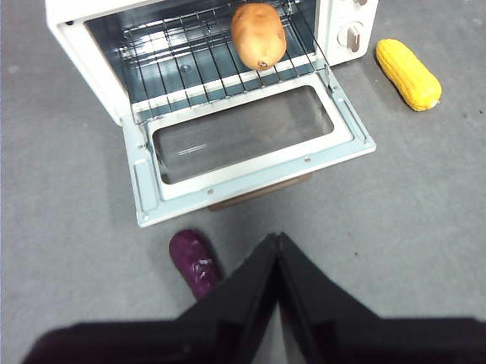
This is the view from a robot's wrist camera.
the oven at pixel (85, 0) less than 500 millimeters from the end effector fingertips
yes
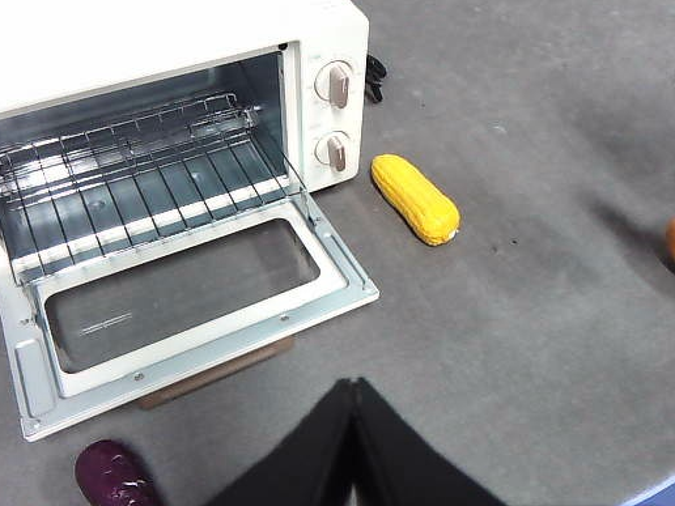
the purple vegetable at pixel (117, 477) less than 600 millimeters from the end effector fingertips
yes
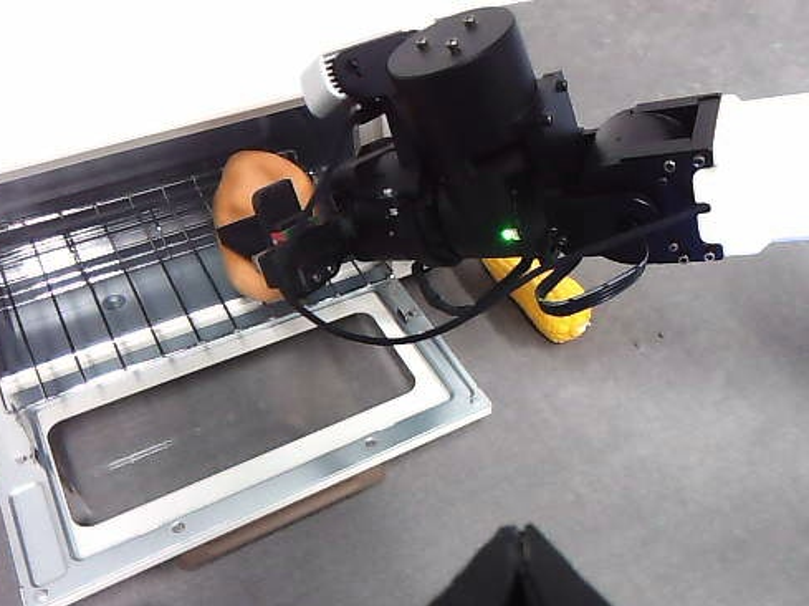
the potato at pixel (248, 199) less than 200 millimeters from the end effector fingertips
no
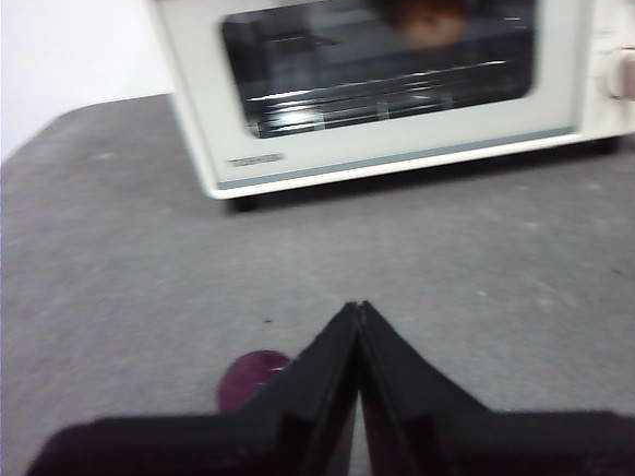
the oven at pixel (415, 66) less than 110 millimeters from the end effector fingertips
no
